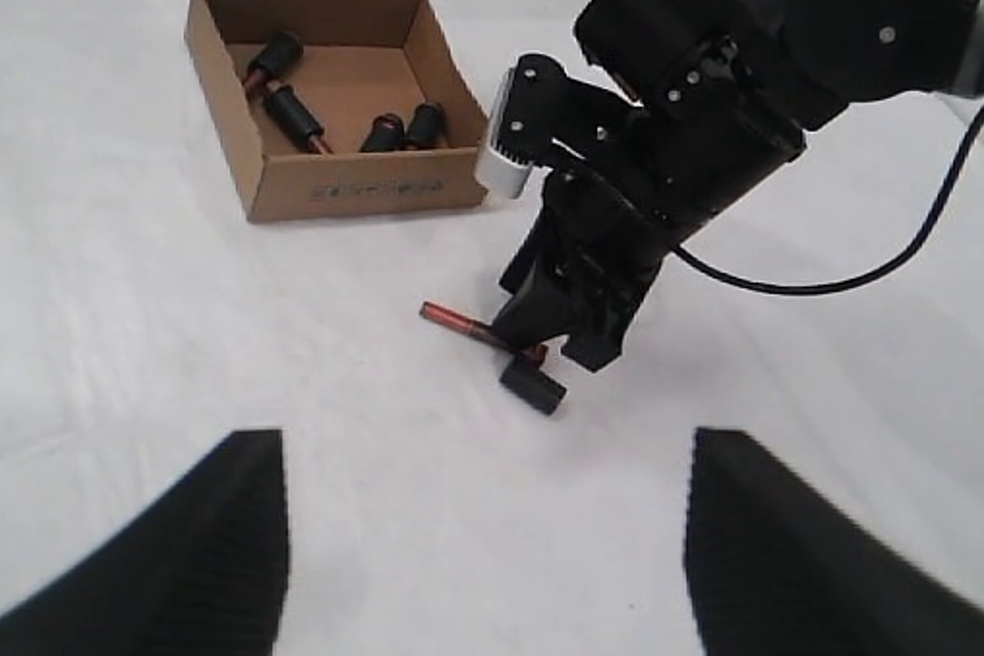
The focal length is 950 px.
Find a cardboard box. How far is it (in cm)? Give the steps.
Location: (376, 59)
Edges: (208, 99), (462, 82)
Apparent size = √((462 - 208)² + (99 - 82)²) = 255 px
Real size ≈ 15.5 cm
Distance = focal length × real size / apparent size = 950 × 15.5 / 255 = 57.7 cm
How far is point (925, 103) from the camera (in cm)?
88.5
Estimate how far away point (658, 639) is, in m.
0.459
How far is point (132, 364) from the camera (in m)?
0.450
